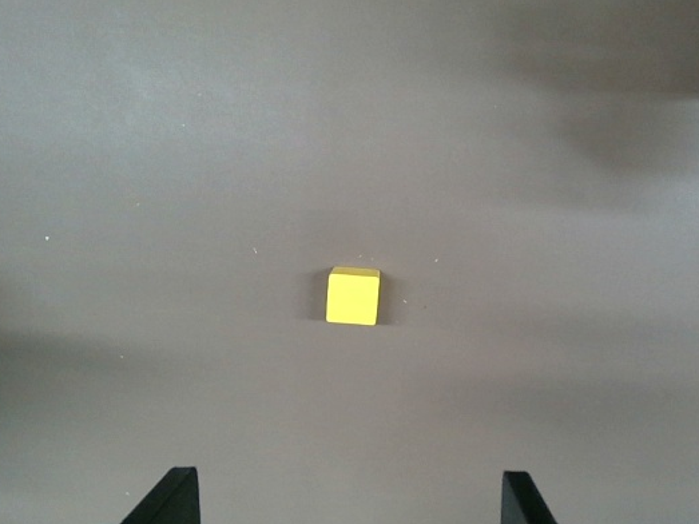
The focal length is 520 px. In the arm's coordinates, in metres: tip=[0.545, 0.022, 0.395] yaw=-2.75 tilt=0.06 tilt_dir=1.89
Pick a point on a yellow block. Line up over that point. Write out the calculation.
Yellow block: at (354, 286)
Where the gripper would land: (376, 293)
Gap right in the picture: about -0.022 m
Gap up in the picture: about 0.007 m
Picture right, in the arm's axes = (cos(yaw), sin(yaw)) = (cos(-2.75), sin(-2.75)) = (-0.924, -0.382)
Picture up, in the arm's axes = (-sin(yaw), cos(yaw)) = (0.382, -0.924)
Move = gap right * picture right + gap up * picture up = -0.022 * (-0.924, -0.382) + 0.007 * (0.382, -0.924) = (0.023, 0.002) m
New position = tip + move = (0.545, 0.022) + (0.023, 0.002) = (0.568, 0.024) m
Distance to move = sqrt(0.023^2 + 0.002^2) = 0.023 m
Lined up before moving (within 0.02 m)? 0.023 >= 0.02, so no
